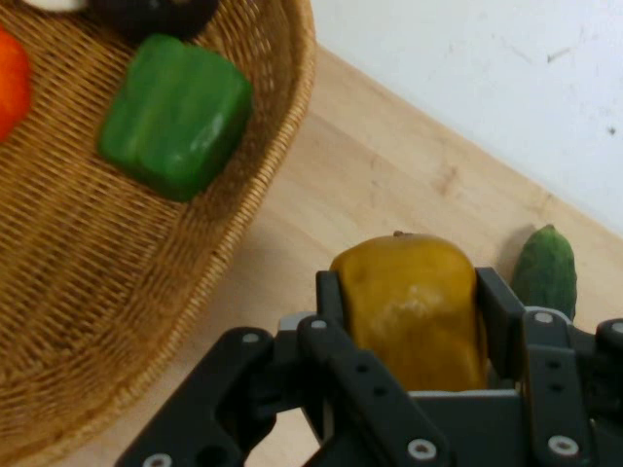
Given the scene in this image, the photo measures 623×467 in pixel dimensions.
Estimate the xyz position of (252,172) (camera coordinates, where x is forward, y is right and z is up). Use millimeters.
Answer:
(316, -32, 32)

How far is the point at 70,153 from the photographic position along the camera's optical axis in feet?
1.180

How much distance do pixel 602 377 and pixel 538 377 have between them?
0.138ft

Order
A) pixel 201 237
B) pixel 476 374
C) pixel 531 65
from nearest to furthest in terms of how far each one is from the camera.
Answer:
1. pixel 476 374
2. pixel 201 237
3. pixel 531 65

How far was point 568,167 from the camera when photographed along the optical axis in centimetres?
41.1

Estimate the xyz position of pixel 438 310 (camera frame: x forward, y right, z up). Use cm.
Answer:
(17.1, 3.7, -2.3)

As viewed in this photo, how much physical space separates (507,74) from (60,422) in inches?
14.03

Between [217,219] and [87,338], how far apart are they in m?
0.099

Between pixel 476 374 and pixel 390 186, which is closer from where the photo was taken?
pixel 476 374

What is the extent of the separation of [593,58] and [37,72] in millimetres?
381

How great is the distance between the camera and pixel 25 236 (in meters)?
0.345

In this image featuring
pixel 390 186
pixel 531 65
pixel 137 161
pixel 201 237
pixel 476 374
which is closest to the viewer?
pixel 476 374

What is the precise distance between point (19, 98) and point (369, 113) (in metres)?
0.211

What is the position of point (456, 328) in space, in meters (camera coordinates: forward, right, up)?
(0.171, 0.042, -0.028)

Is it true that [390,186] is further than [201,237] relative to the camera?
Yes

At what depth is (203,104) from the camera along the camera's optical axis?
1.005 feet

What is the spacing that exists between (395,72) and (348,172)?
84 mm

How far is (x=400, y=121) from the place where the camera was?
398 millimetres

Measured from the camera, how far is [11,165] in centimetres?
35.2

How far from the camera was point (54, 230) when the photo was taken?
1.143 feet

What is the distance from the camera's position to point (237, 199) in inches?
12.62

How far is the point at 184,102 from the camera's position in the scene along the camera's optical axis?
0.306 m

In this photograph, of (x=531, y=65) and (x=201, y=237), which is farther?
(x=531, y=65)
